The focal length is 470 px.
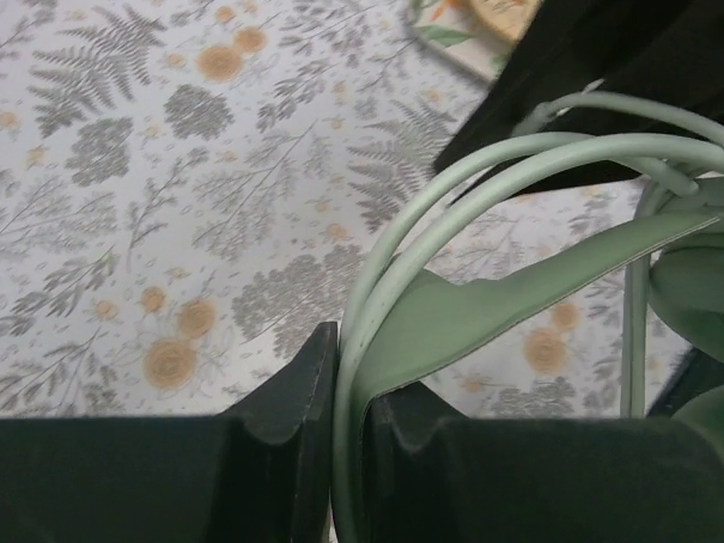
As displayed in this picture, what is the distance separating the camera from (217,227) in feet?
1.34

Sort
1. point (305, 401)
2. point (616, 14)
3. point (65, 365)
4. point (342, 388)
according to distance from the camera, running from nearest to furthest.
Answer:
1. point (305, 401)
2. point (342, 388)
3. point (616, 14)
4. point (65, 365)

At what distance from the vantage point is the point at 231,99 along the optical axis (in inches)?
17.52

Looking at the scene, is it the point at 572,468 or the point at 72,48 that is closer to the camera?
the point at 572,468

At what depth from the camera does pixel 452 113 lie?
19.05 inches

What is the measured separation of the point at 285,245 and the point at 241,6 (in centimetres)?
26.0

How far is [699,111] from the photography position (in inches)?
5.49

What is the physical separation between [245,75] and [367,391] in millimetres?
430

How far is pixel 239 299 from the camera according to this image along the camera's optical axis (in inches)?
15.56

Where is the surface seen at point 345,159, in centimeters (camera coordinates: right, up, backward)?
(-1.6, 10.6, -44.8)

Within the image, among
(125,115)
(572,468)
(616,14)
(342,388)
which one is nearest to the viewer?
(572,468)

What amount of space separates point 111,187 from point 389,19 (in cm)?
33.0

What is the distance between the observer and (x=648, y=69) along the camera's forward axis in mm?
134

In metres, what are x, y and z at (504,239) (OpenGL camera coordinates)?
(0.137, 0.030, -0.454)

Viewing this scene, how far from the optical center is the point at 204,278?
0.40 metres

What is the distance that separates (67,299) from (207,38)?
0.918 feet

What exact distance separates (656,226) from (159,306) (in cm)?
36.0

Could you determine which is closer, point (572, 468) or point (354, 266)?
point (572, 468)

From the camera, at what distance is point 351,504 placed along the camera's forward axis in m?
0.10

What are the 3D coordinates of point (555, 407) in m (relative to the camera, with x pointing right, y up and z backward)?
(0.173, -0.121, -0.417)

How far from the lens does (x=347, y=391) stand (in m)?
0.11

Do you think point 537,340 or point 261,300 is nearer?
point 261,300

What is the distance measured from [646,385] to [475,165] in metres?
0.41
